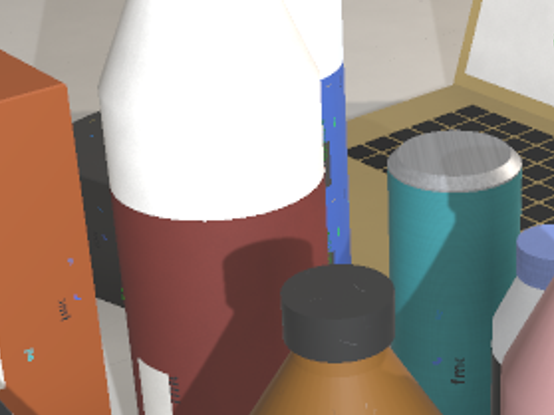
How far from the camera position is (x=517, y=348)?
403mm

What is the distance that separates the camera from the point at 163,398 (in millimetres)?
518

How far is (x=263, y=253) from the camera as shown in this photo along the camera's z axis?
48.6cm

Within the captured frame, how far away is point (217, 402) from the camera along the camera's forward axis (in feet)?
1.670

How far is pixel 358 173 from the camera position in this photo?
2.752 feet
